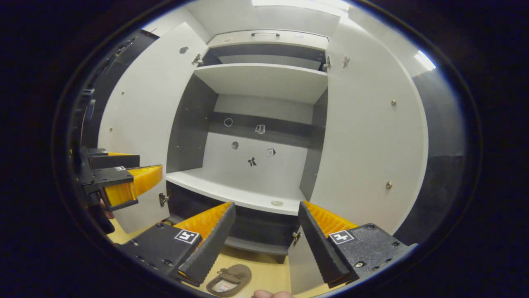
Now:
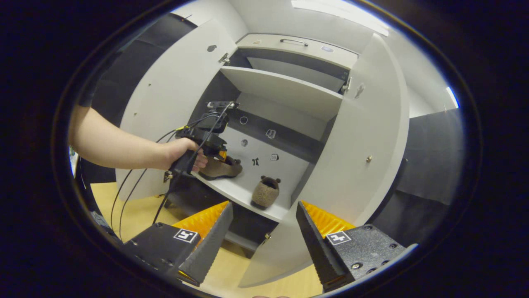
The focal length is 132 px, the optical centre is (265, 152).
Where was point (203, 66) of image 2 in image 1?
[177, 69]
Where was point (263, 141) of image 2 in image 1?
[254, 138]
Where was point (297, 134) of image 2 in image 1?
[287, 124]
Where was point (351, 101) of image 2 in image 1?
[337, 76]
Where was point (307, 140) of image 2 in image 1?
[299, 127]
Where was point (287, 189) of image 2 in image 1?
[294, 182]
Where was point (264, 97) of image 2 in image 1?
[243, 94]
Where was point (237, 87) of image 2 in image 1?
[214, 90]
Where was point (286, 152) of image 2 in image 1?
[282, 144]
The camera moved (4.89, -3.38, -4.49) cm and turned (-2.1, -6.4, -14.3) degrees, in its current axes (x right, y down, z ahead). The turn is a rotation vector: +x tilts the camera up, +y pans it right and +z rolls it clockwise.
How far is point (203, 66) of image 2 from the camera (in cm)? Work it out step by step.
Match in image 1: (177, 69)
Lens distortion: too large to triangulate
Depth ≈ 34.0 cm
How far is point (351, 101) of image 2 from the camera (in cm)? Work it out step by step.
Match in image 1: (337, 76)
Lens distortion: too large to triangulate
Depth ≈ 24.3 cm
